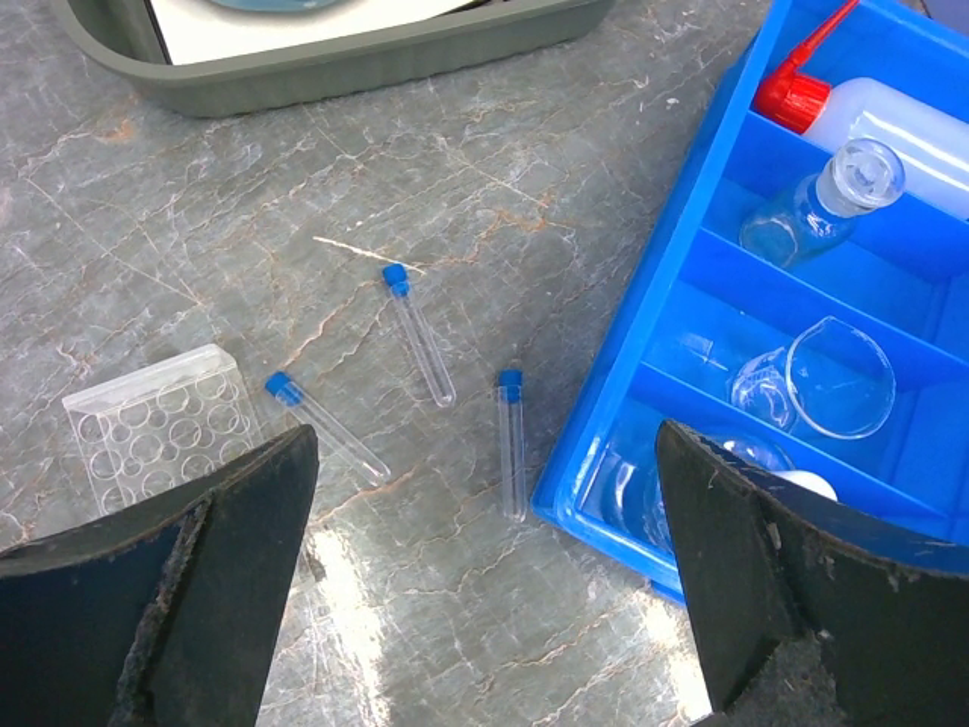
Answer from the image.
Is the glassware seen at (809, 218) closer to the image's left edge than to its right edge?
=> no
Seen from the wrist camera, if the arm fetches the glassware and brings it back to the gripper's starting point, is the trip back a move to the left?
=> yes
Would turning the camera to the right make the blue tray seen at (704, 306) drift toward the edge of the frame?
=> no
